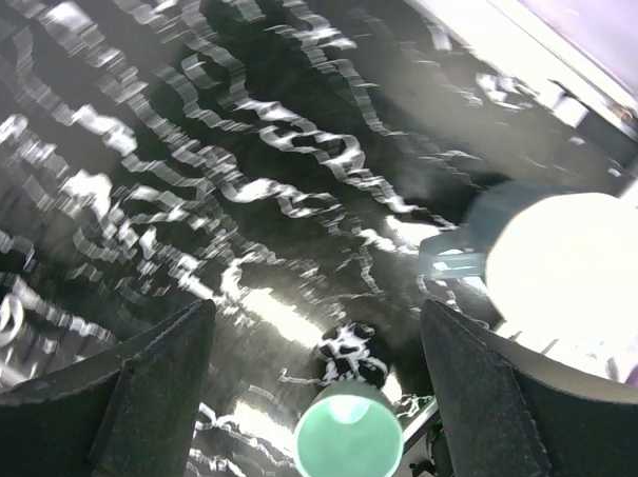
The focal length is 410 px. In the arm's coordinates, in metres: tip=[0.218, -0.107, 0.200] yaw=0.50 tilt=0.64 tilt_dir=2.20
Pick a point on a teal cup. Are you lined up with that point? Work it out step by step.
Teal cup: pixel (349, 439)
Where the gripper would land if lowered vertically: (342, 224)
Error right in the image ≈ 0.007 m
Error up in the image ≈ -0.194 m
Image right, in the arm's axes = (cos(yaw), sin(yaw)) = (cos(0.50), sin(0.50)) = (0.878, 0.479)
Image up, in the arm's axes = (-sin(yaw), cos(yaw)) = (-0.479, 0.878)
Move = error right × image right + error up × image up = 0.007 × (0.878, 0.479) + (-0.194) × (-0.479, 0.878) = (0.099, -0.167) m
Goal = tip + move = (0.218, -0.107) + (0.099, -0.167) = (0.317, -0.274) m
Length of the move = √(0.099² + (-0.167)²) = 0.194 m
Lined up (within 0.02 m)? 0.194 ≥ 0.02, so no
